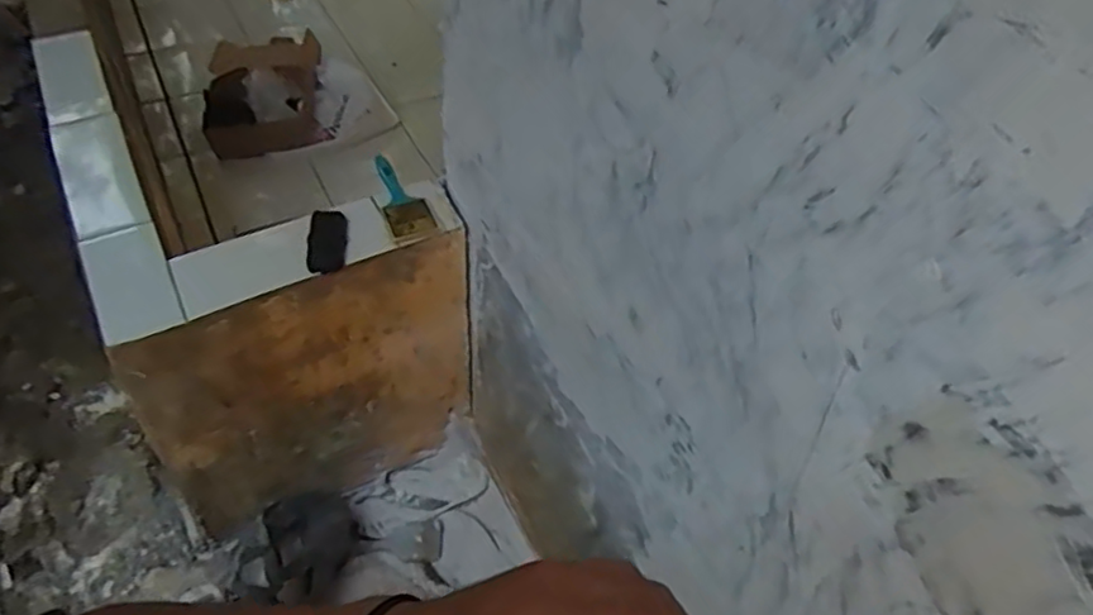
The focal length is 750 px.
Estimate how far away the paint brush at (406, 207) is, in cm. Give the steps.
Edge pixels: (381, 154), (417, 237)
Actual span across the view ~ 14.1 cm
Apparent span = sqrt((417 - 381)**2 + (237 - 154)**2) = 90 px
Distance from the camera = focal length * actual span / apparent span = 750 * 14.1 / 90 = 117.5 cm
